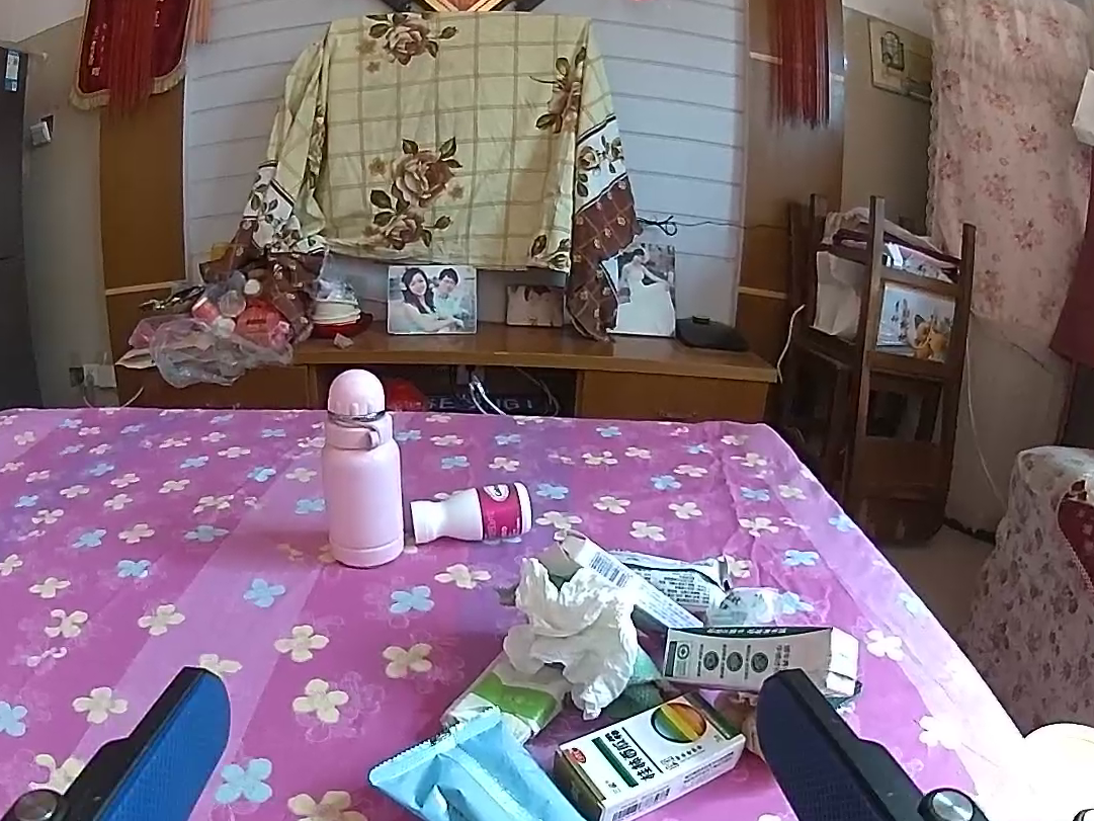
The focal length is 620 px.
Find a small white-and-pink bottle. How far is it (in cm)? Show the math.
Pixel: (476, 514)
Opposite edges: (407, 518), (531, 510)
Size in the image = √((531 - 407)² + (518 - 510)²) = 124 px
Physical size ≈ 11.4 cm
Distance = focal length × physical size / size in the image = 620 × 11.4 / 124 = 57.0 cm
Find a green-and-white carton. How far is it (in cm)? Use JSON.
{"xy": [651, 758], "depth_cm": 31.4}
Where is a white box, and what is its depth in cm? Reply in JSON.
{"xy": [752, 657], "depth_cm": 33.2}
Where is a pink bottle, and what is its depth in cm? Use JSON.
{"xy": [363, 484], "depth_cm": 50.9}
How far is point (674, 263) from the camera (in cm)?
173.6
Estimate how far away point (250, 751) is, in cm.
34.2
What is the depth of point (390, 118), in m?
1.467
